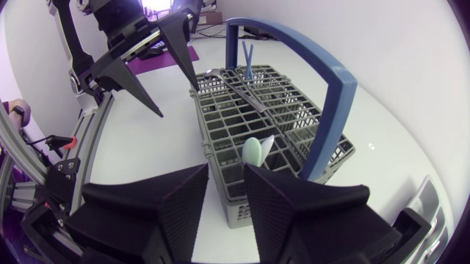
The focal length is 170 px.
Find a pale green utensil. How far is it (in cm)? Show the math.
Position in the image: (252, 149)
Opposite edges: (242, 150), (262, 152)
Apparent size = √((262 − 242)² + (152 − 150)²) = 20 px
Actual size ≈ 1.5 cm
Distance = focal length × actual size / apparent size = 170 × 1.5 / 20 = 12.8 cm
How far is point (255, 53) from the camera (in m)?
0.691
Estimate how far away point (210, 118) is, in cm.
19.1
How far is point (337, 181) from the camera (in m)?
0.237
